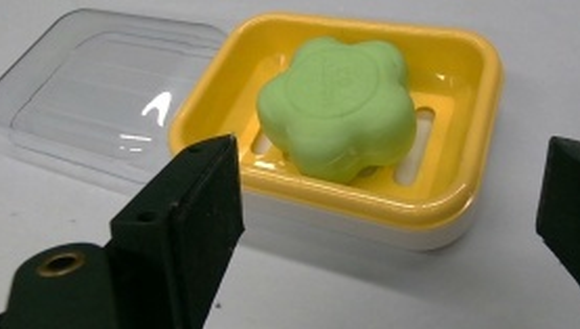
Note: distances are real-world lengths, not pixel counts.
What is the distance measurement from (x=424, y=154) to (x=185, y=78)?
0.151m

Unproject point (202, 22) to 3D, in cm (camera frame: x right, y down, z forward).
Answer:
(-5.6, -9.2, 30.0)

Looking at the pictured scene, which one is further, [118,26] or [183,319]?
[118,26]

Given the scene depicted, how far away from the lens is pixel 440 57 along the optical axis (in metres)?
0.196

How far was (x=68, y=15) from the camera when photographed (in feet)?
1.132

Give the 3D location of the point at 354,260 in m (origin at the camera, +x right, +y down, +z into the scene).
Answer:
(0.027, 0.039, 0.185)

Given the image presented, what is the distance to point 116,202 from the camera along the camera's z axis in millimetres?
239

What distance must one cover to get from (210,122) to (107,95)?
10.3cm

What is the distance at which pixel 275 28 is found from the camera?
228 mm

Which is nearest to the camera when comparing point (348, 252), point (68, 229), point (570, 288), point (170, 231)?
point (170, 231)

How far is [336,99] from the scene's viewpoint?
0.565 feet

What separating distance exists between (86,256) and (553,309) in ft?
0.504

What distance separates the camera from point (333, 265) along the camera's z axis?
0.613 feet

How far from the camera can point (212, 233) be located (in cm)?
8.5

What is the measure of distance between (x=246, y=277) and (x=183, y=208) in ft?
0.420

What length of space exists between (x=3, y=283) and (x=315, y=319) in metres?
0.152

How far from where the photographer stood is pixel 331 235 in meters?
0.194

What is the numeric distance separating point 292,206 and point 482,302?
0.080 metres

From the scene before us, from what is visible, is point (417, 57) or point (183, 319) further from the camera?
point (417, 57)

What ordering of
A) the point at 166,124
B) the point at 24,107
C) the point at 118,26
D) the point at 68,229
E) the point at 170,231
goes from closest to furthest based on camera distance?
the point at 170,231 → the point at 68,229 → the point at 166,124 → the point at 24,107 → the point at 118,26

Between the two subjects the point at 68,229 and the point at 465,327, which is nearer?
the point at 465,327

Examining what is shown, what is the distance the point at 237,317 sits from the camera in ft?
0.616

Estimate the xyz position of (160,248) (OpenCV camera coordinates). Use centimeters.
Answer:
(-1.8, 1.2, 6.9)
